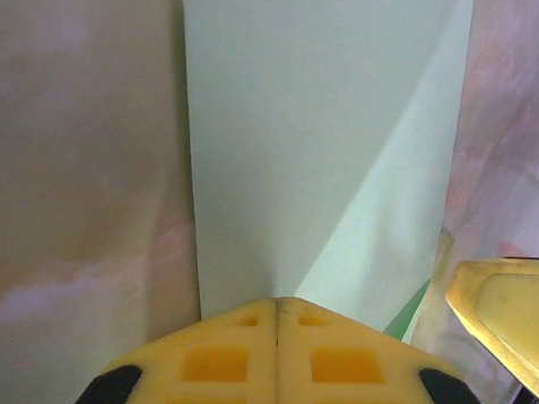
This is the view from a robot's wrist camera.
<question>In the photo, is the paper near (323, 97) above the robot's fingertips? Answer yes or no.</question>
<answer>Yes</answer>
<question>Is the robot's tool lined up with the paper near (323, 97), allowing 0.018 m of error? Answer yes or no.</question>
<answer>No</answer>
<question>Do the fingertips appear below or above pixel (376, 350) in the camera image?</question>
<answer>Above</answer>
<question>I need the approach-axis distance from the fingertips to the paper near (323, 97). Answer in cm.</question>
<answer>1.5 cm</answer>
